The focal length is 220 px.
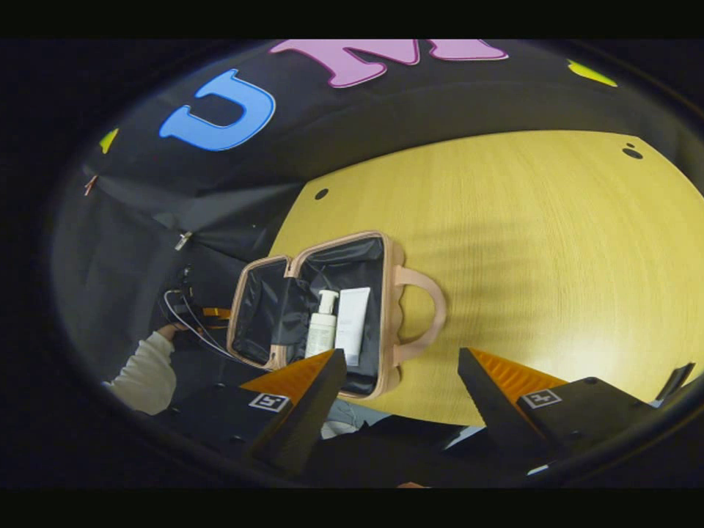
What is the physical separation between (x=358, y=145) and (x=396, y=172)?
15.8 cm

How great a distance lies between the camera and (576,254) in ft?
0.63

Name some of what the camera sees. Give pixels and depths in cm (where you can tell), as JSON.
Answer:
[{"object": "white pump bottle", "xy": [321, 331], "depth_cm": 35.9}, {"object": "wooden table", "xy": [548, 257], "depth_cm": 22.5}, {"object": "beige suitcase", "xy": [389, 308], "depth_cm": 28.4}, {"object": "white sleeve", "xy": [144, 367]}, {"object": "white tube", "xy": [352, 323], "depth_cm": 35.3}]

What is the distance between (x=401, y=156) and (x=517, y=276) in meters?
0.47

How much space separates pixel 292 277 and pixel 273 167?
0.47m

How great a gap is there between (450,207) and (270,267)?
15.70 inches

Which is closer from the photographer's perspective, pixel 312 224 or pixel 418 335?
pixel 418 335

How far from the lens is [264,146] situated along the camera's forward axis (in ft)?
1.69

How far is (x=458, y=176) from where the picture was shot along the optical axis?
0.39 metres

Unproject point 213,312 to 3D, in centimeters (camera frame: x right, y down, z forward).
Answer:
(-40.8, 14.0, 51.3)

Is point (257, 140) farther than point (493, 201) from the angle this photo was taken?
Yes

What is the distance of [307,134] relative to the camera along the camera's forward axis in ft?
1.59

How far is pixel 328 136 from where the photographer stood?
495 millimetres

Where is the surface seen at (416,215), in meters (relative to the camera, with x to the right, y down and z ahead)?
(0.119, -0.107, 0.406)

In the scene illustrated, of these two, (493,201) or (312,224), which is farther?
(312,224)

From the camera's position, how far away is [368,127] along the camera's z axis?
0.46 meters

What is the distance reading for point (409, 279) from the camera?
31.7 centimetres

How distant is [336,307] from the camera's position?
391mm
